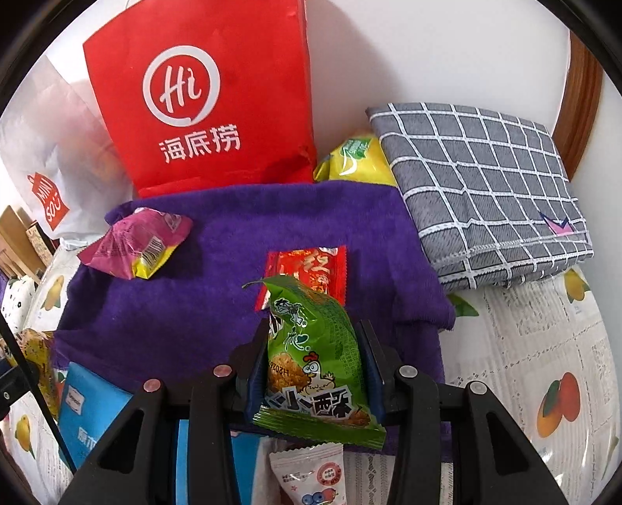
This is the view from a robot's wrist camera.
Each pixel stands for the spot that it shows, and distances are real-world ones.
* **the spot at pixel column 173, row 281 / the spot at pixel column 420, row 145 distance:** 28.3cm
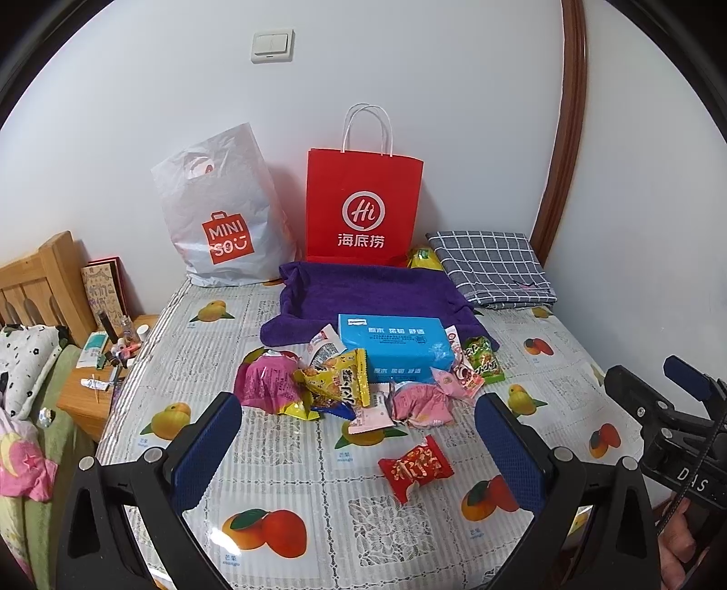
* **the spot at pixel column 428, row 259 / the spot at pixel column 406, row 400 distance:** 40.9cm
